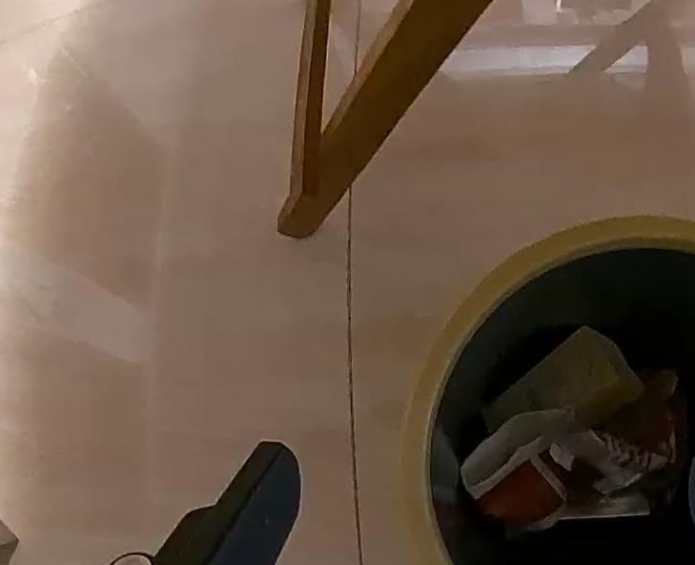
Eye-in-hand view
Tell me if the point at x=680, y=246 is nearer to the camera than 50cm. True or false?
true
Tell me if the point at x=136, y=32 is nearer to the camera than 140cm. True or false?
true
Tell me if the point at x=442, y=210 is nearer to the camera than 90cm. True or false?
true
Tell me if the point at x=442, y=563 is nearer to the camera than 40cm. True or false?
true
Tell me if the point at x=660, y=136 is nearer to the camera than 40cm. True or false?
false
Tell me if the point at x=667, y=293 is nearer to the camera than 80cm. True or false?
true
